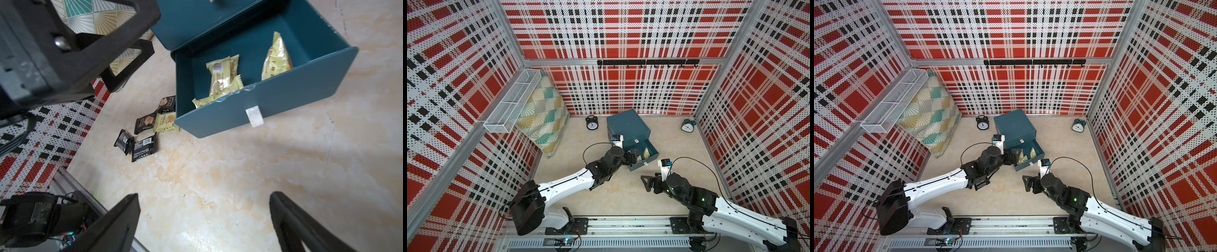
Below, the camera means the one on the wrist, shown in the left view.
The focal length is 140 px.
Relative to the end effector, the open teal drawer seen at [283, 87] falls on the right.
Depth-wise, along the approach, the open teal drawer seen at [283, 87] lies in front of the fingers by 0.085 m.
